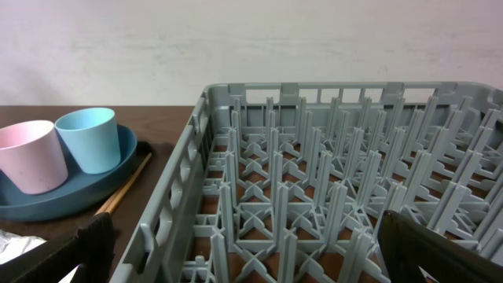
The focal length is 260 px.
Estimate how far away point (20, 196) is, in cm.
34.5
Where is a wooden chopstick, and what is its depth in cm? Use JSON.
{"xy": [114, 203], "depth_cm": 32.9}
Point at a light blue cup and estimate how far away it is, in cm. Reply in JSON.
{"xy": [100, 156], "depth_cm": 36.3}
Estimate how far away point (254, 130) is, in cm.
46.1
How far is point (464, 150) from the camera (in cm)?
42.5
